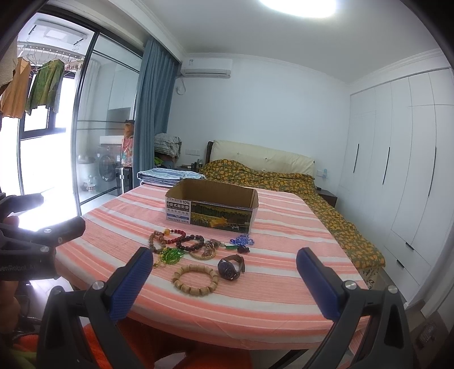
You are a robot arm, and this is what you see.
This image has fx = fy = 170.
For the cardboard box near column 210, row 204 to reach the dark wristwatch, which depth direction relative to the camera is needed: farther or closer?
closer
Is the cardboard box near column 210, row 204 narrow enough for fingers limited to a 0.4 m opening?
yep
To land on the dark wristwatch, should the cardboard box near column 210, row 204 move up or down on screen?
down
